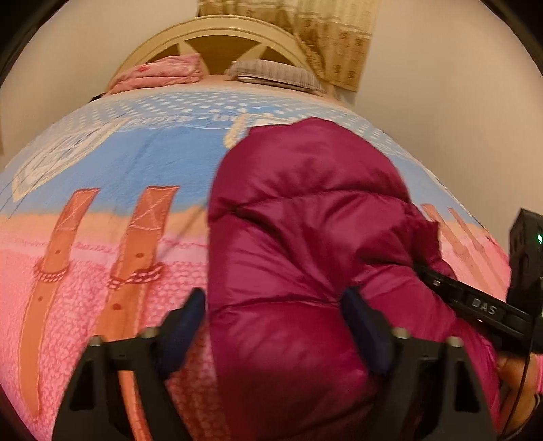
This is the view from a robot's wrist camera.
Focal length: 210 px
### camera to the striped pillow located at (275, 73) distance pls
1.022 meters

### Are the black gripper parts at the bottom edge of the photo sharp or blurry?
The black gripper parts at the bottom edge are blurry.

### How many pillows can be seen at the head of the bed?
There are two pillows at the head of the bed.

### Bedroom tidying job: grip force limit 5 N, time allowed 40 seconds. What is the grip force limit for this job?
5 N

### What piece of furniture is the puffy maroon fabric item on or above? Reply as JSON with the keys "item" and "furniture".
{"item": "puffy maroon fabric item", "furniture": "bed"}

